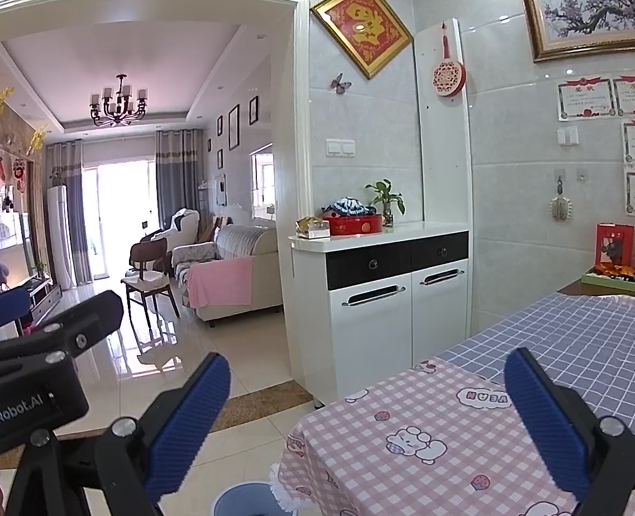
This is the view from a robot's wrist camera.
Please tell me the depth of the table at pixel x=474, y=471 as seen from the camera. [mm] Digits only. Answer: 321
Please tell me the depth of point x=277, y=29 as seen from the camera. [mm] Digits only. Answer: 1580
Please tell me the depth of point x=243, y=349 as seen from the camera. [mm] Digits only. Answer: 2488
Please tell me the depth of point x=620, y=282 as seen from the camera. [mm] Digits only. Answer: 824
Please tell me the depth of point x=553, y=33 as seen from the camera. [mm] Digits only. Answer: 1058
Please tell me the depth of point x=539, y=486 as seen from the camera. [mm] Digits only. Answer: 264
